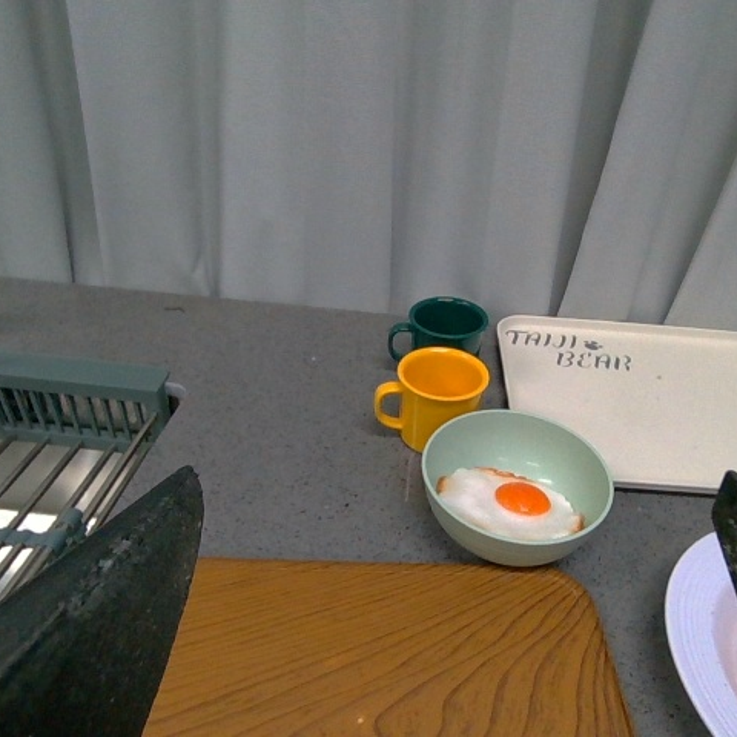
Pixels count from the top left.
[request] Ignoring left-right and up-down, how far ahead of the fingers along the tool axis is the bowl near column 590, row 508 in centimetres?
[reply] Still 24.9 centimetres.
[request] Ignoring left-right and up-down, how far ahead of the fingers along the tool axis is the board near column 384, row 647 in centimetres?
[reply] Still 15.2 centimetres.
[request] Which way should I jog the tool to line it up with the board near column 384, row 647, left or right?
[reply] From what I can see, left.
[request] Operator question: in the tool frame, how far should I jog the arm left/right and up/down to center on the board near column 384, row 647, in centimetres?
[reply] Go 1.7 centimetres to the left and 24.9 centimetres down.
